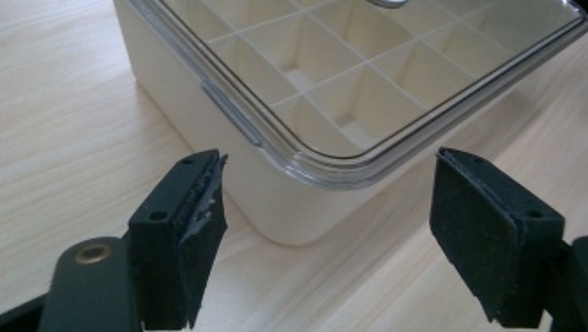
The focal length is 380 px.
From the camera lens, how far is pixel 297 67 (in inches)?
11.85

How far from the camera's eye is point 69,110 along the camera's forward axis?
0.799 feet

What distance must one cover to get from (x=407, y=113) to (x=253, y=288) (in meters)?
0.138

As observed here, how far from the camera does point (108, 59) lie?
0.276 meters

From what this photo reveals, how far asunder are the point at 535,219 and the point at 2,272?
219 mm

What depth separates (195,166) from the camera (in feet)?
0.297

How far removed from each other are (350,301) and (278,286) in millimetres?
39

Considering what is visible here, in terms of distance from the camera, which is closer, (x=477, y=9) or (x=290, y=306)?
(x=290, y=306)

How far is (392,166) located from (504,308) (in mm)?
87

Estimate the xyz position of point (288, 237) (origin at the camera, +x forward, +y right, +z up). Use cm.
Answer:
(20.4, -0.3, -3.8)

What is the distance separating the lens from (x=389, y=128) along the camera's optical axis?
0.257m

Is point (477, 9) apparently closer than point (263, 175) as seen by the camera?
No

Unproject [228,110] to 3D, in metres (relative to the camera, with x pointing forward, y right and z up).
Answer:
(0.157, -0.027, 0.023)

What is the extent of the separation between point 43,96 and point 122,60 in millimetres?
59

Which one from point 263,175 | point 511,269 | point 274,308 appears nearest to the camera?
point 511,269

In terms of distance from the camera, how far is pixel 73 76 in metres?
0.260

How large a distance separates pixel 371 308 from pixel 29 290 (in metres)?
0.168

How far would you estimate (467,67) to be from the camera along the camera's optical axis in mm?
309

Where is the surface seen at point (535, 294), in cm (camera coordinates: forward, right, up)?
(7.2, 4.5, -2.4)

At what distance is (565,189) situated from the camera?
0.280 m

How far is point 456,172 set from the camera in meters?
0.090

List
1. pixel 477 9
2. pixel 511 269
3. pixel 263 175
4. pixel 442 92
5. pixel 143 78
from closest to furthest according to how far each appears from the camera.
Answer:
pixel 511 269 < pixel 263 175 < pixel 143 78 < pixel 442 92 < pixel 477 9

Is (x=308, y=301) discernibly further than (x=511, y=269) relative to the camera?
Yes
